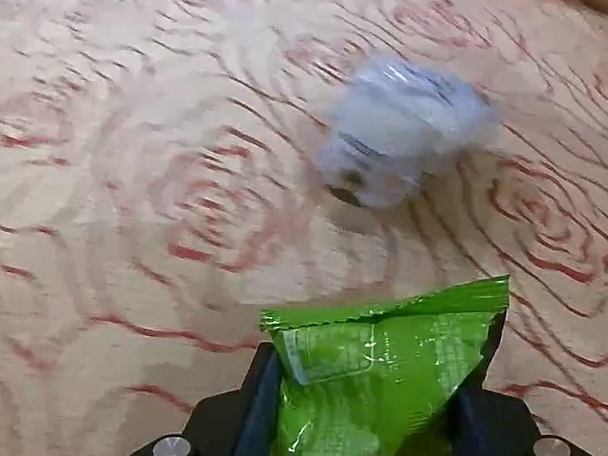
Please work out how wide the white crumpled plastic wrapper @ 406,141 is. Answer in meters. About 0.063 meters
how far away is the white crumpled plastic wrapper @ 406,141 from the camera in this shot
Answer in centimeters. About 16.7 centimeters
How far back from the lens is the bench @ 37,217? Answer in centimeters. About 18.0 centimeters
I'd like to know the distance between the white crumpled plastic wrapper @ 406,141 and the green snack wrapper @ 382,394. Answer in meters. About 0.092 meters
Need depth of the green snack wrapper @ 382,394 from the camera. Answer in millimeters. About 106 millimeters
